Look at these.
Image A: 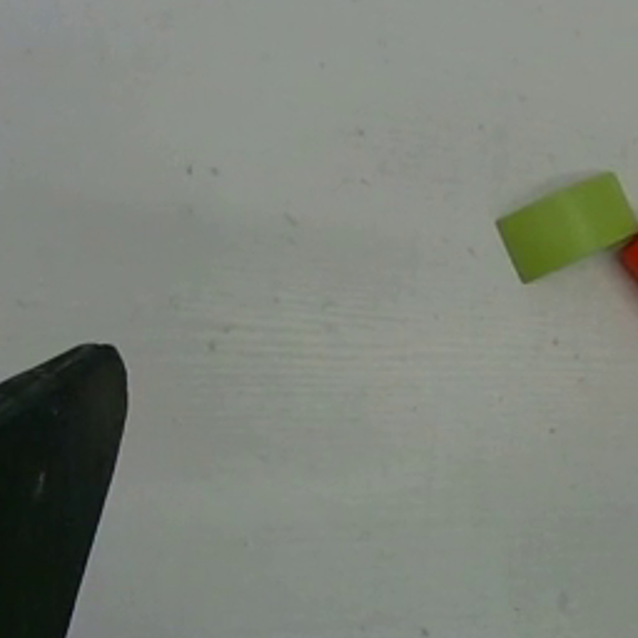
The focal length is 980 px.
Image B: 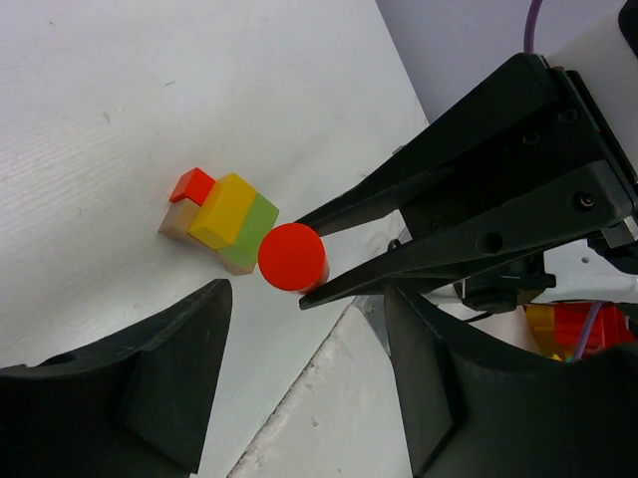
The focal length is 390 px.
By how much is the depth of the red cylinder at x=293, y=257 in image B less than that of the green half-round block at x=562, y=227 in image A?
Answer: 200 mm
